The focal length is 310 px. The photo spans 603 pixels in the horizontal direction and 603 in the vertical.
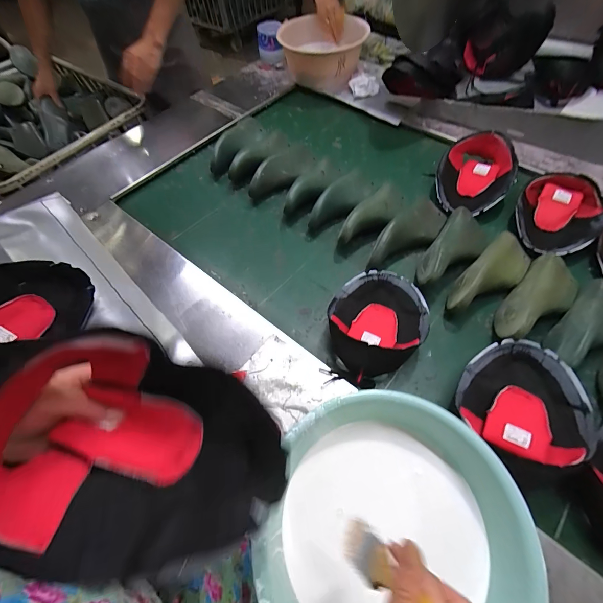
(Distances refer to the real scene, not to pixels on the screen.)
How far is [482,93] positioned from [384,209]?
692 millimetres

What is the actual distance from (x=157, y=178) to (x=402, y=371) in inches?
32.26

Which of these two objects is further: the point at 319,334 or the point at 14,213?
the point at 14,213

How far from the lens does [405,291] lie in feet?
2.147

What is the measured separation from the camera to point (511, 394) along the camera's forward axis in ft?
1.712

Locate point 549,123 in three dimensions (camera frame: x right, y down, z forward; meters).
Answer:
(0.685, -0.492, 0.856)

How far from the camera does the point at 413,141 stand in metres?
0.969

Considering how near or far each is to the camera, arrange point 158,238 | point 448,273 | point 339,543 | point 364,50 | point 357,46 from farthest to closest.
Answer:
point 364,50 → point 357,46 → point 158,238 → point 448,273 → point 339,543

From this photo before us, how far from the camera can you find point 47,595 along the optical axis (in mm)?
183

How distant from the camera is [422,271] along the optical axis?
2.133 feet

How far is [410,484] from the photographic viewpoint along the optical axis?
1.405 feet

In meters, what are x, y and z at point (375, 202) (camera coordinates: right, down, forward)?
(0.176, -0.236, 0.739)

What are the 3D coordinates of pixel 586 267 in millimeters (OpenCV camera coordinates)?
(633, -76, 687)

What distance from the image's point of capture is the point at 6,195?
0.807 metres

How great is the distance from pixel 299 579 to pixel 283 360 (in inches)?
12.09

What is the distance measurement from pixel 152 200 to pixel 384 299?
660 millimetres

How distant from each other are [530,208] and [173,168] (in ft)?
3.110

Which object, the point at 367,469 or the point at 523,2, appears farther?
the point at 523,2

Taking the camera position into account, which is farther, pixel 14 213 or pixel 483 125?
pixel 483 125

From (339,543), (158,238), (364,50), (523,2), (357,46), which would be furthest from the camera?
(364,50)

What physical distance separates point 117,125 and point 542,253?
3.995 ft

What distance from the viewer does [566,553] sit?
0.415m

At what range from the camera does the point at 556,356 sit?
0.536 m
